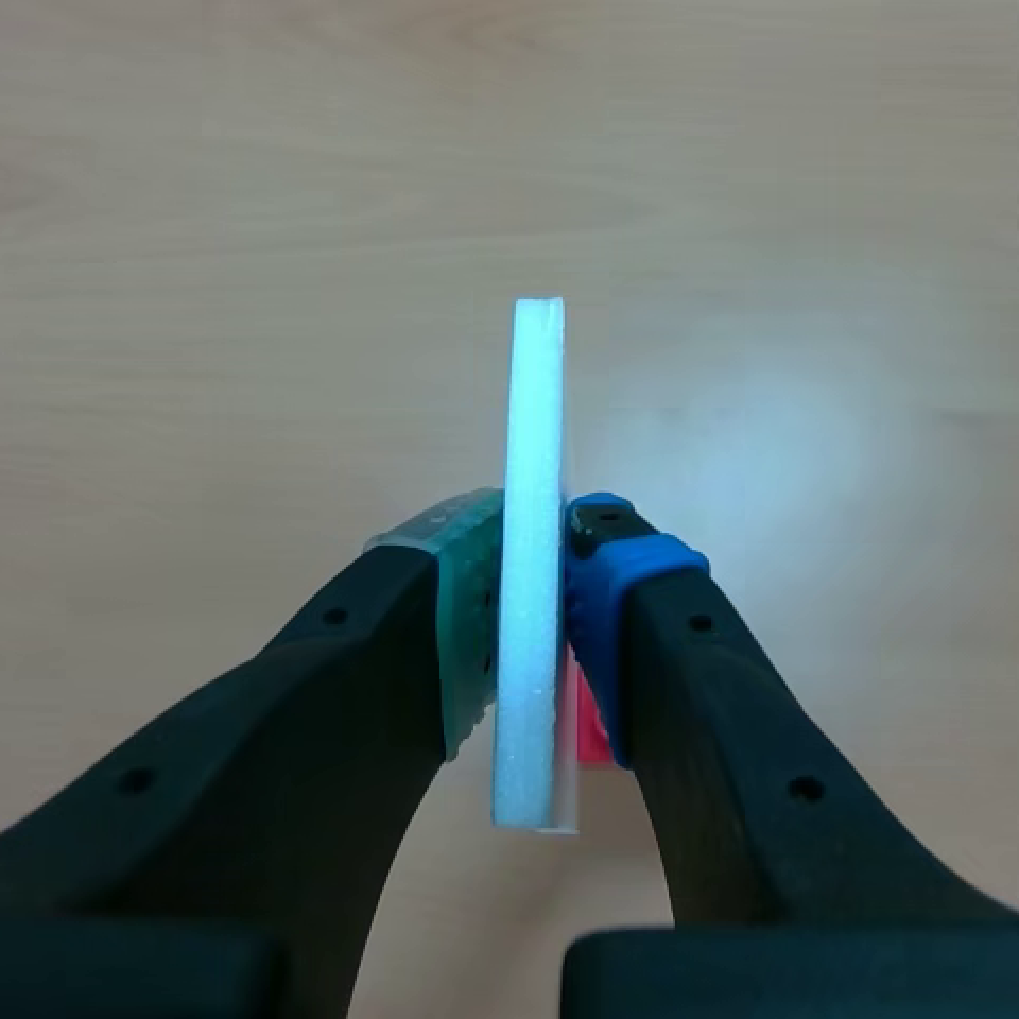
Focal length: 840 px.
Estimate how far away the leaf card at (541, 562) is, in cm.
11.3
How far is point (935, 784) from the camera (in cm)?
21.1
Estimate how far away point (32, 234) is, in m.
0.271
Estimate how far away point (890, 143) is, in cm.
31.6
